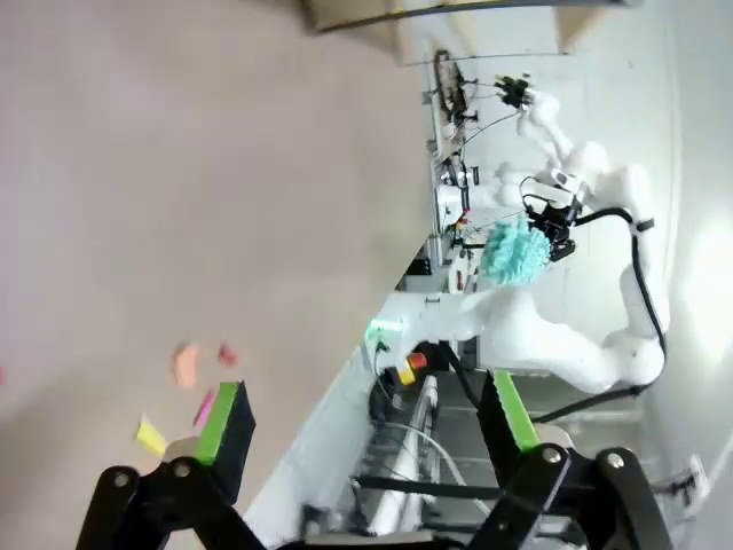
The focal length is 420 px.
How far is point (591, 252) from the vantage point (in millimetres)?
3359

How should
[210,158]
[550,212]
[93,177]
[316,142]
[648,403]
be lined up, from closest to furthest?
1. [93,177]
2. [210,158]
3. [316,142]
4. [550,212]
5. [648,403]

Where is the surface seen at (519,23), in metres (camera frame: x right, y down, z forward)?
(1.244, -2.090, 2.762)

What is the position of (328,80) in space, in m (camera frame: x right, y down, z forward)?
(-0.045, -0.236, 0.451)

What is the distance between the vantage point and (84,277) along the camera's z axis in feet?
0.573

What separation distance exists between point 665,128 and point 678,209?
0.776 m

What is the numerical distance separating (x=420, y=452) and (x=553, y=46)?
319.2cm

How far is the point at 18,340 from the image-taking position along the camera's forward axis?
0.136m

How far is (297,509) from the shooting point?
0.660 m

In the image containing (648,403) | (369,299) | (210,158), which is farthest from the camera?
(648,403)

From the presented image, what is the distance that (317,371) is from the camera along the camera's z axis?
43.0cm

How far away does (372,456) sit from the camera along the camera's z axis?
3.449 ft

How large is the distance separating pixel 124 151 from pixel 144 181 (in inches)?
0.89

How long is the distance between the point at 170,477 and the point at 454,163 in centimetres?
238.9

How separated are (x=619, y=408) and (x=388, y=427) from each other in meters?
3.831

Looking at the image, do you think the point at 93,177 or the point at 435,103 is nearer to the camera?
the point at 93,177

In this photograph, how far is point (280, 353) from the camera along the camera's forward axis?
0.358 m

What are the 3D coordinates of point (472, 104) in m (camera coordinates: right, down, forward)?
(0.900, -1.491, 3.230)

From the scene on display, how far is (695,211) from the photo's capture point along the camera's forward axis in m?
2.815

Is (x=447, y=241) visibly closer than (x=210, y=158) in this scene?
No

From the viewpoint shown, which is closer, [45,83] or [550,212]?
[45,83]

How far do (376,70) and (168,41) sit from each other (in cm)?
46.7

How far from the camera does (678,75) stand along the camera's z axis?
254.9 centimetres
